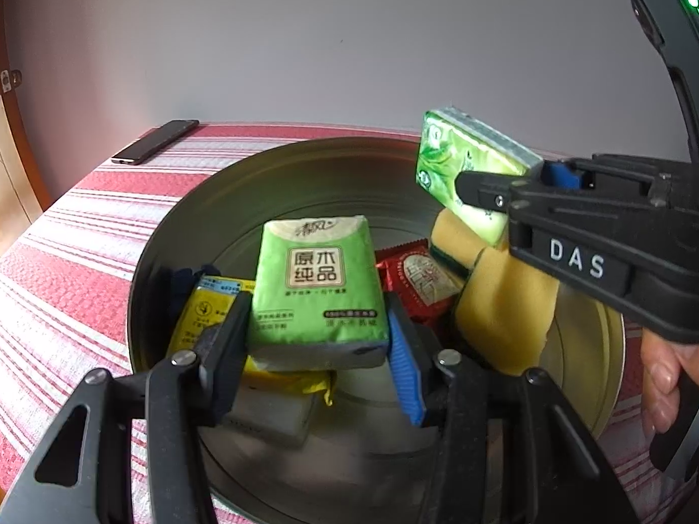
Input: Camera-to-light green tissue pack at (317, 300) range in centimeters? A rough figure will do. Spell it out.
Output: Ten centimetres.
Input: Teleop here, how wide is the light green tissue pack at (317, 300) so I can set the jaws in centimeters? A rough figure will do. Spell it out.
Output: Four centimetres.
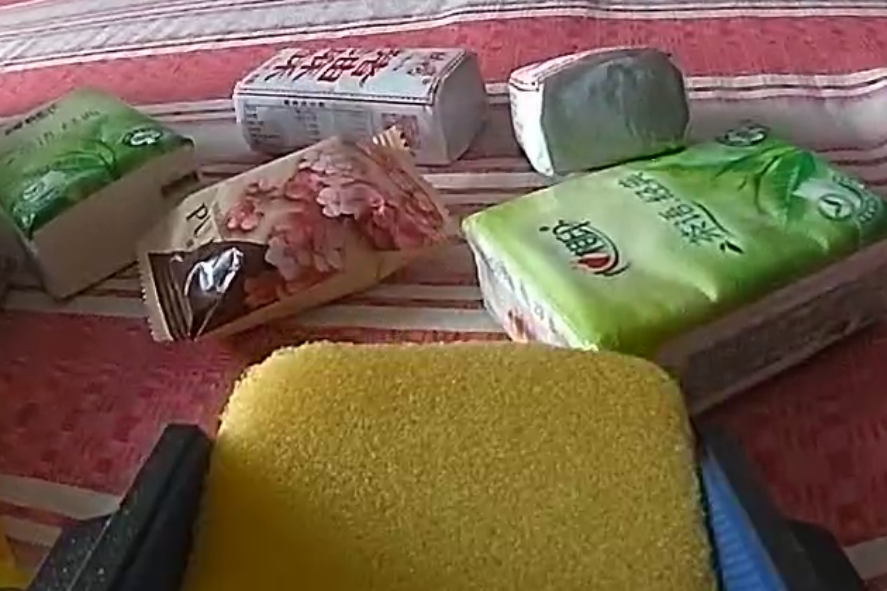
Input: Camera-to-packet at (327, 220) range in centimeters? A rough figure will do. Spell it out.
Output: Nineteen centimetres.
